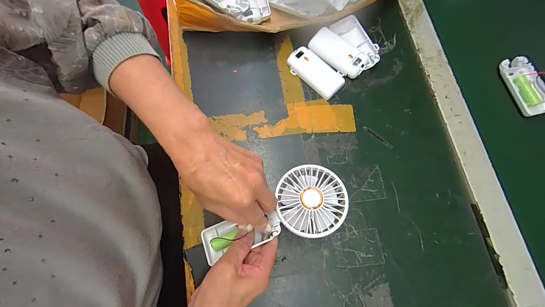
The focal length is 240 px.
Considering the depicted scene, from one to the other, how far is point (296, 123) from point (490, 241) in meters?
0.302

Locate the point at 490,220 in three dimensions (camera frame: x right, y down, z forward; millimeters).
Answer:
(291, 90, 315)

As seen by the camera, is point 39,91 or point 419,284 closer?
point 39,91

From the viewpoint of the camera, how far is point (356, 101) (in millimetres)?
369

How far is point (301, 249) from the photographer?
315 millimetres

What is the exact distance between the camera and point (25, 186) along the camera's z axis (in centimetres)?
17.3

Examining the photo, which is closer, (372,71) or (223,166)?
(223,166)

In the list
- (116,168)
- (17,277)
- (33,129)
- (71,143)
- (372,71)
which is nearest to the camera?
(17,277)

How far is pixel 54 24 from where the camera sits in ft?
0.664

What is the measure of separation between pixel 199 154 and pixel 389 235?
10.62 inches

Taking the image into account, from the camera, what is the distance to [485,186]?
324mm

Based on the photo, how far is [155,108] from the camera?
22.8cm

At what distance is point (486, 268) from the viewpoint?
1.000 ft

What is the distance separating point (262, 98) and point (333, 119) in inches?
4.50

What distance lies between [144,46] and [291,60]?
210 mm

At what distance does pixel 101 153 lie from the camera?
22.9 cm

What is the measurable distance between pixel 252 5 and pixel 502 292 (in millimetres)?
521

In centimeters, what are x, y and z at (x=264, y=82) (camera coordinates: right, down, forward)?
(-1.2, -11.3, 37.6)

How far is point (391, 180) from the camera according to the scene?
0.338m

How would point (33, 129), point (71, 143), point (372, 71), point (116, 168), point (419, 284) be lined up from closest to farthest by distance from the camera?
point (33, 129) < point (71, 143) < point (116, 168) < point (419, 284) < point (372, 71)

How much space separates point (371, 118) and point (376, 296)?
0.805 ft

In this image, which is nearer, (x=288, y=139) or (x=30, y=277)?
(x=30, y=277)

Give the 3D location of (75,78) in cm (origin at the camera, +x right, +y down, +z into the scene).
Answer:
(-19.7, -7.5, 23.6)
